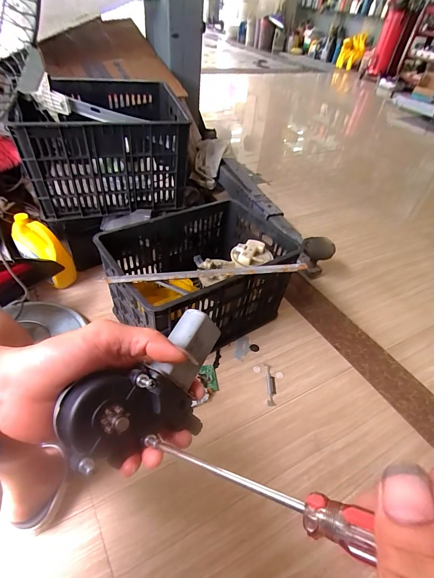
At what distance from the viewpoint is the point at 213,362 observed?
86.2cm

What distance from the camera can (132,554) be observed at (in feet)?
1.681

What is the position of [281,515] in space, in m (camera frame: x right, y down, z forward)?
(0.139, 0.483, 0.576)

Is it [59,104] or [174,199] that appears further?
[174,199]

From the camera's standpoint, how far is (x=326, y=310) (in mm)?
1083

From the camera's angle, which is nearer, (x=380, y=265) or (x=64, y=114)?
(x=64, y=114)

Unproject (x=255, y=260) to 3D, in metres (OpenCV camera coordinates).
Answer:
(0.102, -0.070, 0.819)

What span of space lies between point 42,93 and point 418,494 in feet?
3.577

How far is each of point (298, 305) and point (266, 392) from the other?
406 mm

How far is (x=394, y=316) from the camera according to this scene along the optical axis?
1086mm

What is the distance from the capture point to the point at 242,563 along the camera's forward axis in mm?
521

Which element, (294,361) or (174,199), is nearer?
(294,361)

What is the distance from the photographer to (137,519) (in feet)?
1.818

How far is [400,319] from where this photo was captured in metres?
1.077

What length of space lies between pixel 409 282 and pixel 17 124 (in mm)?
1377

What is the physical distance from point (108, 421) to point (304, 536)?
61.4 cm

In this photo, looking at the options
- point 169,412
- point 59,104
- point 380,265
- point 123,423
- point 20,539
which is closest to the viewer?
point 123,423

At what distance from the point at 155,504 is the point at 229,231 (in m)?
0.869

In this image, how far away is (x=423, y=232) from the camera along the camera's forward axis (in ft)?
5.279

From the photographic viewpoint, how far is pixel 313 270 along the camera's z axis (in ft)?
3.930

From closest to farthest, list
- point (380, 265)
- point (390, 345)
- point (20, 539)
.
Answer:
point (20, 539) → point (390, 345) → point (380, 265)

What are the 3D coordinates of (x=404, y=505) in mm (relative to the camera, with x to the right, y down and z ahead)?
(66, 77, 97)

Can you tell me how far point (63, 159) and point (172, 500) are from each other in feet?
2.914
